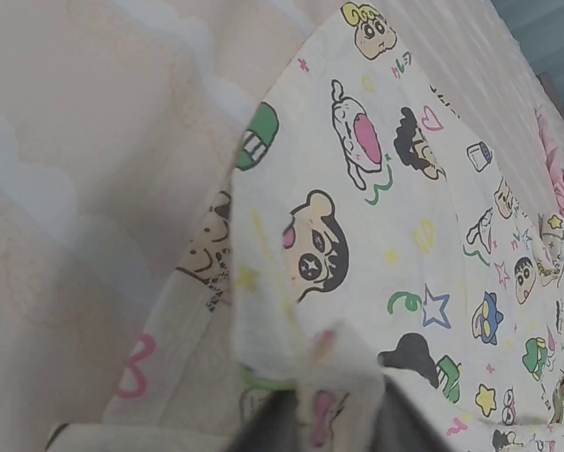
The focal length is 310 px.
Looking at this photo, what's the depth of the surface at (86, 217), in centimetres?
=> About 8.3 cm.
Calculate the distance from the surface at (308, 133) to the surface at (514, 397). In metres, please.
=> About 0.268 m.
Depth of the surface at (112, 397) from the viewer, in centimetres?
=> About 7.5 cm.
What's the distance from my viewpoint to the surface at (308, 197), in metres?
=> About 0.125 m.
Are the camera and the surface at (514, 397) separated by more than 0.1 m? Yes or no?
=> Yes.
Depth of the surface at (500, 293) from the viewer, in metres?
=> About 0.207 m.
